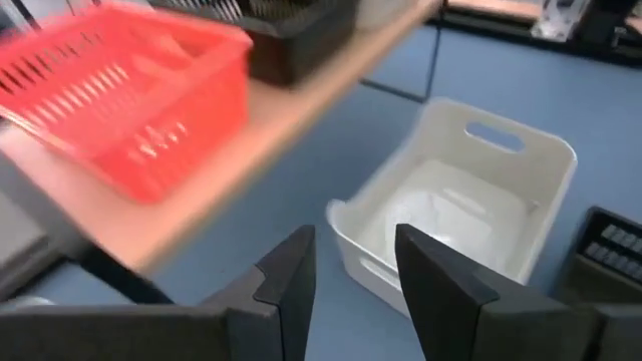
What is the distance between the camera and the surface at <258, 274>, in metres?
0.071 m
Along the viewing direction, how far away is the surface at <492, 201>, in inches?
13.5 in
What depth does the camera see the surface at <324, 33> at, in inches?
9.6 in
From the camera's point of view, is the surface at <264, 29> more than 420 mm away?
No
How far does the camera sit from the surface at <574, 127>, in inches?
16.0 in
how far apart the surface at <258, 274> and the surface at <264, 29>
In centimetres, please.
17.9 cm
